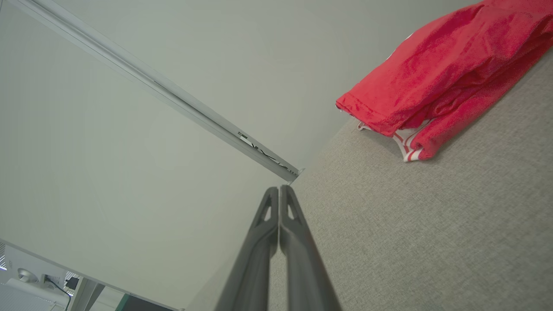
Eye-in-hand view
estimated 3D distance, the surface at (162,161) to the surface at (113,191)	256 mm.
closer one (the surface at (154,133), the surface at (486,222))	The surface at (486,222).
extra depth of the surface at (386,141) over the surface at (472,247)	137 mm.
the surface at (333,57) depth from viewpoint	644 mm.
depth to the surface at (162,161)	795 mm.
